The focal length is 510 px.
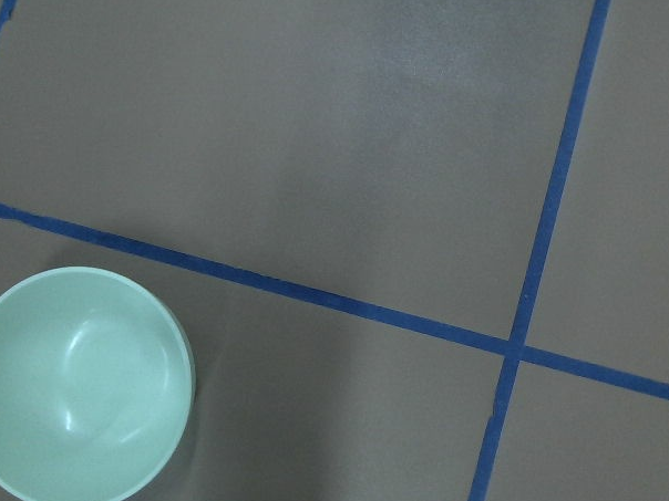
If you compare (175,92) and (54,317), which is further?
(175,92)

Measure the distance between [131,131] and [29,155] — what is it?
0.241 ft

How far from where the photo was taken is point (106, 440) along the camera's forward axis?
1.056 ft

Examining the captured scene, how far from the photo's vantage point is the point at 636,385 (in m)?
0.324

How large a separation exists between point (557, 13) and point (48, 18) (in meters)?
0.351

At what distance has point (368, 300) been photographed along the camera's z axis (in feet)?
1.099

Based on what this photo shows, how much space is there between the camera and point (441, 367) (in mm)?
330

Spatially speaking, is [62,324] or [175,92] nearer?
[62,324]

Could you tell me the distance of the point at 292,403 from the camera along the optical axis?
1.091 feet

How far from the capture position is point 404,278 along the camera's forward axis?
0.335 m

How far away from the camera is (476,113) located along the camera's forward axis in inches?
13.37

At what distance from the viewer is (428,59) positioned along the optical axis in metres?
0.344

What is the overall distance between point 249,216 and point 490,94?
7.05 inches

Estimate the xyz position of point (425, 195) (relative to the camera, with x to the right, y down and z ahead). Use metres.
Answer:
(0.060, -0.036, 0.338)

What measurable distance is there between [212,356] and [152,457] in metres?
0.069

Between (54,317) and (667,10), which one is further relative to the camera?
(667,10)

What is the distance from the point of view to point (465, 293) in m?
0.332

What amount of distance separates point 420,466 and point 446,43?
0.912 feet

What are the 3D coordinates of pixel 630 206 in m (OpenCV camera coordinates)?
(0.191, -0.029, 0.331)

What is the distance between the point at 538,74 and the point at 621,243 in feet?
0.404

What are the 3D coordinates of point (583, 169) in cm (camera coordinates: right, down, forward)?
(16.2, -5.3, 33.4)
